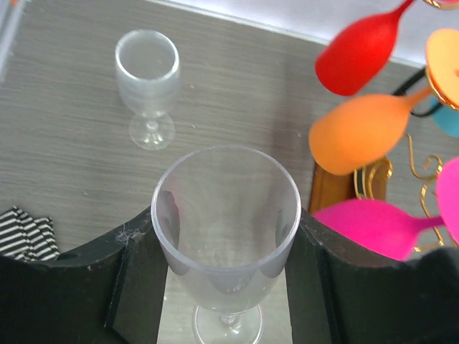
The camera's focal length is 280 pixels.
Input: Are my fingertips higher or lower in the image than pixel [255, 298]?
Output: Higher.
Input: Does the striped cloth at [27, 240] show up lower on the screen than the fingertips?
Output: Yes.
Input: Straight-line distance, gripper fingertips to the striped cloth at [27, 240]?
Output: ~323 millimetres.
